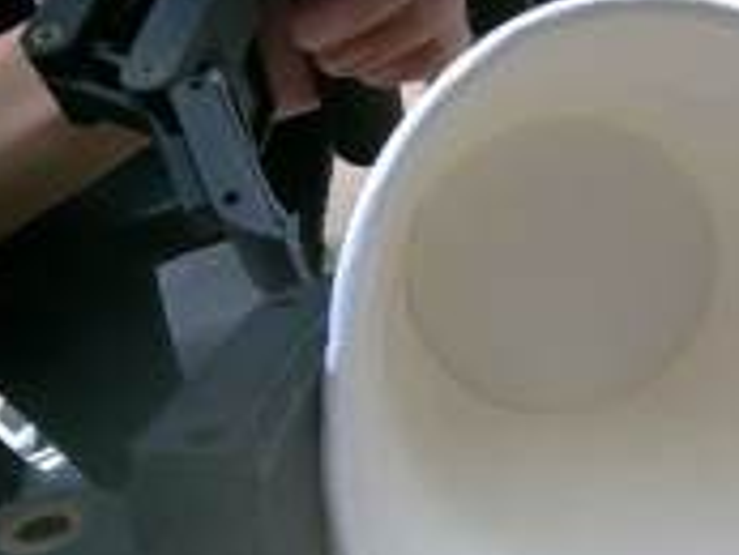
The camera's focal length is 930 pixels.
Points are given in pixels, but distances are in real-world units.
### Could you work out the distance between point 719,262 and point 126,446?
41.6 cm

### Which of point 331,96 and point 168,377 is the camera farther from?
point 168,377

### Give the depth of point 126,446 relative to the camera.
50.6 cm

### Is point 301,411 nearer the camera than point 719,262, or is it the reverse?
point 301,411

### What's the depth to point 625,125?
12.9 cm

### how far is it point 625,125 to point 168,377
38.7 cm

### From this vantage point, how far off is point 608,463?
13.2 cm

